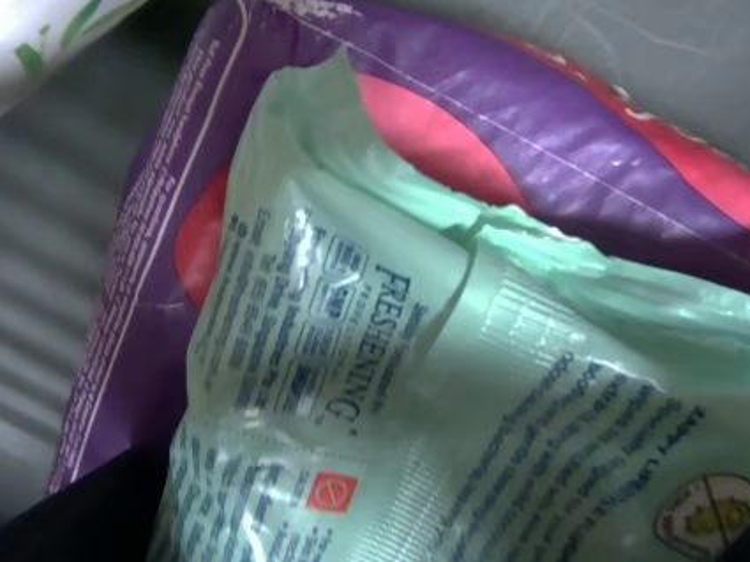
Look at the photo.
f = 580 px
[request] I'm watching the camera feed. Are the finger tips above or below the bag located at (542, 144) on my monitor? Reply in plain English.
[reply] The finger tips appear below the bag located at (542, 144) in the photo.
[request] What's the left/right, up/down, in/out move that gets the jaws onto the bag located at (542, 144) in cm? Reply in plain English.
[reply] 2.2 centimeters right, 5.3 centimeters up and 1.2 centimeters forward, relative to the hand.
